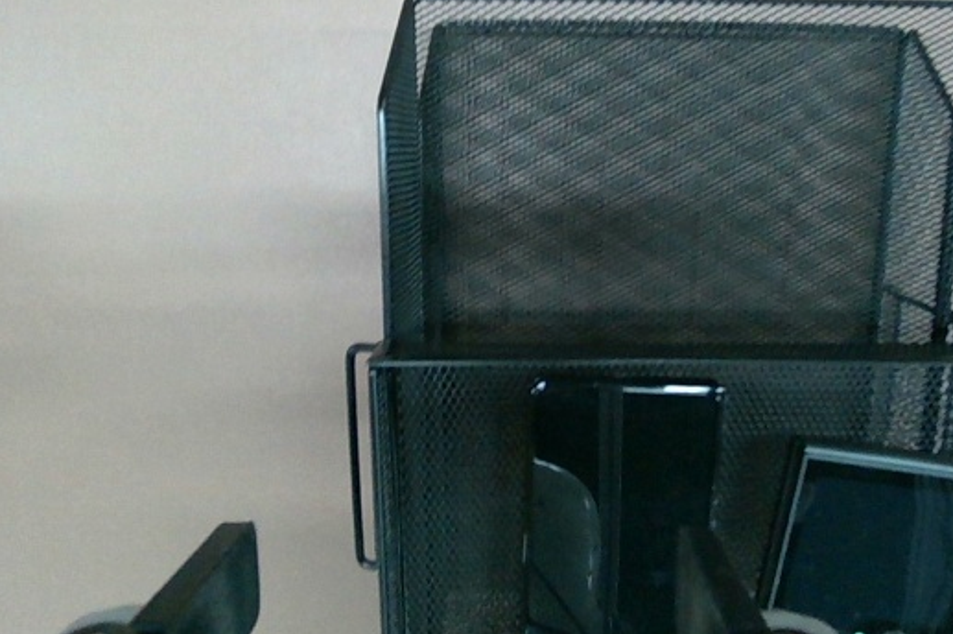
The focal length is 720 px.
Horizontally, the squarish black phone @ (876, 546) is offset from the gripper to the right.
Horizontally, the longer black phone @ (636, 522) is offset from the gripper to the right.
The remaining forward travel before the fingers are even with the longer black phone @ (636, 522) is 9.6 centimeters.
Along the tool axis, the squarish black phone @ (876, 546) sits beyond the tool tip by 9.2 centimeters.
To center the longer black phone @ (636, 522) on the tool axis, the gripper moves 5.5 centimeters right and 4.1 centimeters down.
